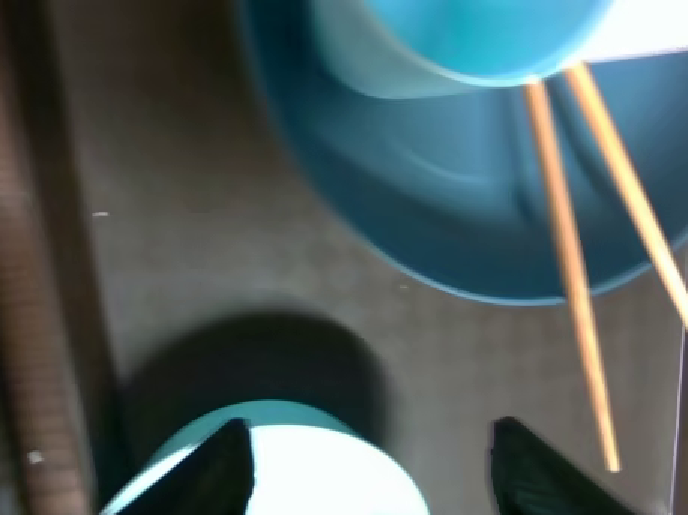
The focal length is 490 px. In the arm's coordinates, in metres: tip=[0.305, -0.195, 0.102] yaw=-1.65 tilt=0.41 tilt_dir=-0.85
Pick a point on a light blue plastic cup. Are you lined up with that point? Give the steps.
Light blue plastic cup: at (404, 47)
Going straight down, the gripper lands at: (286, 312)
Offset right in the picture ≈ 0.015 m
Offset up in the picture ≈ 0.079 m
Picture right, in the arm's axes = (cos(yaw), sin(yaw)) = (cos(-1.65), sin(-1.65)) = (-0.079, -0.997)
Picture up, in the arm's axes = (-sin(yaw), cos(yaw)) = (0.997, -0.079)
Move = offset right × picture right + offset up × picture up = 0.015 × (-0.079, -0.997) + 0.079 × (0.997, -0.079) = (0.078, -0.021) m
Target = tip + move = (0.305, -0.195) + (0.078, -0.021) = (0.383, -0.216) m
Length of the move = √(0.078² + (-0.021)²) = 0.081 m
Lined up (within 0.02 m)? 0.081 ≥ 0.02, so no
